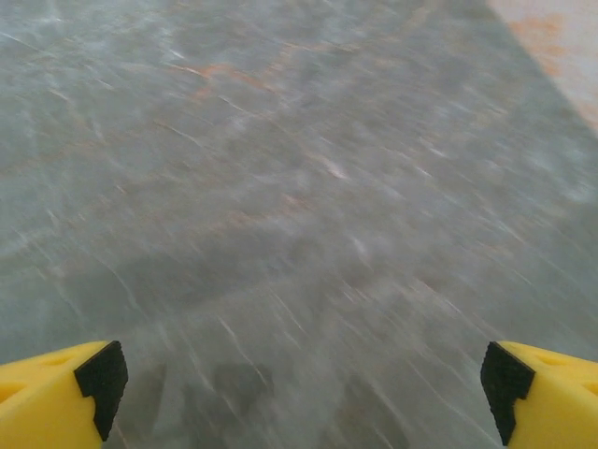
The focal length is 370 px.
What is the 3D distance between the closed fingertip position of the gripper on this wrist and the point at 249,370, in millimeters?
42

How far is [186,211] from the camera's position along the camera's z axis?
148 millimetres

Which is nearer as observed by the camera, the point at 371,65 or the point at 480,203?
the point at 480,203

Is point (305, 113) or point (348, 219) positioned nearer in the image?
point (348, 219)

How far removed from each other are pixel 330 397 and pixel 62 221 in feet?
0.39

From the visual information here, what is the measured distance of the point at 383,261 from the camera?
15.4 centimetres

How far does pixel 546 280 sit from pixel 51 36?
0.26m

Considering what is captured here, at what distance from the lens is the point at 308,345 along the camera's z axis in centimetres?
13.4

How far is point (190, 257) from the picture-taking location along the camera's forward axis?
14.0 centimetres

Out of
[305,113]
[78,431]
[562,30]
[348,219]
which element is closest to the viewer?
[78,431]

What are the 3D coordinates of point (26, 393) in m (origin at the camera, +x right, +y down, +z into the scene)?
(-0.050, 0.031, 0.065)

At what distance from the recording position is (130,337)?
0.12m

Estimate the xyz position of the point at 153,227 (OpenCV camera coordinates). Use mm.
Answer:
(-58, 2, 143)

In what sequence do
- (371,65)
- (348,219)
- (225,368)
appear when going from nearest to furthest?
(225,368) < (348,219) < (371,65)

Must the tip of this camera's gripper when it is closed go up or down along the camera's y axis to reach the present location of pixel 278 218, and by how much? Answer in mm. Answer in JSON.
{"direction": "up", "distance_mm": 36}

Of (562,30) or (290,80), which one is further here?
(562,30)

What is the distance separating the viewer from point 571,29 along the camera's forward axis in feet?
0.84

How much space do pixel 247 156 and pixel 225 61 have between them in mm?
60

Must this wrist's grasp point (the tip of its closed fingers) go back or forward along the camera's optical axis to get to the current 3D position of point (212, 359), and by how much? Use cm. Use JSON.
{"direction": "forward", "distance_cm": 3.3}

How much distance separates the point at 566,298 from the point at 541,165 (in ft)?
0.24

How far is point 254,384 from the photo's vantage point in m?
0.12

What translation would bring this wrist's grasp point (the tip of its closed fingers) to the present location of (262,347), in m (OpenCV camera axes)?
(-0.015, 0.010, 0.037)

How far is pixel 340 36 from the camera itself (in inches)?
8.36

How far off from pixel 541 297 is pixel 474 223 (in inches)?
1.69

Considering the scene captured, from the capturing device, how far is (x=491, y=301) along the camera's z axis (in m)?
0.15

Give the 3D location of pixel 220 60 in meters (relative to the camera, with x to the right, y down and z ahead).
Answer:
(-0.043, -0.083, 0.187)
